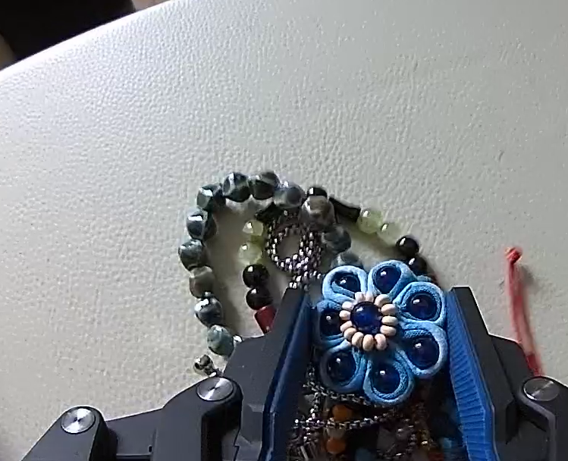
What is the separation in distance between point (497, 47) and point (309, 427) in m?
0.160

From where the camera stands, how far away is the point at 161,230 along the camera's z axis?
0.498 feet

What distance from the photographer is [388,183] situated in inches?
5.98

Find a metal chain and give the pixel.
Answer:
(299, 248)

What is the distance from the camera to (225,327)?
138 mm

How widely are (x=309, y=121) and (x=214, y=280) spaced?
0.064 meters

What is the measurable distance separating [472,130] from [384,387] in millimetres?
98

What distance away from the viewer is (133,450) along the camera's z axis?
0.077 meters

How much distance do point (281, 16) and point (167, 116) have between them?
2.50 inches

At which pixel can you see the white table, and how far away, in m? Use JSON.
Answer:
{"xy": [447, 77], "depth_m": 0.164}

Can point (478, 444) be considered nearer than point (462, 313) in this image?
Yes

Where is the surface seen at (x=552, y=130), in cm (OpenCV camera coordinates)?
(10.1, -3.7, 15.3)

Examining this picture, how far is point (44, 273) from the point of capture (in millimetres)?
149

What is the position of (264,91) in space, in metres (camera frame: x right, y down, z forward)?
(-0.008, -0.051, 0.167)

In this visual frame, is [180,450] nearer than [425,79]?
Yes

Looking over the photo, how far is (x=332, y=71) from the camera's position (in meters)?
0.168

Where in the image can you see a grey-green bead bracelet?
(198, 225)

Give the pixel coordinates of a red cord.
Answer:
[519,297]

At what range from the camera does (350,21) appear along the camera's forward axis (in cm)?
17.5

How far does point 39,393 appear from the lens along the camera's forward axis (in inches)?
5.33

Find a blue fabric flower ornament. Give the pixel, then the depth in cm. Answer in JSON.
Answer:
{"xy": [380, 331], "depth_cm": 11.2}

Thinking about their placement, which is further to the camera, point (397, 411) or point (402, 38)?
point (402, 38)
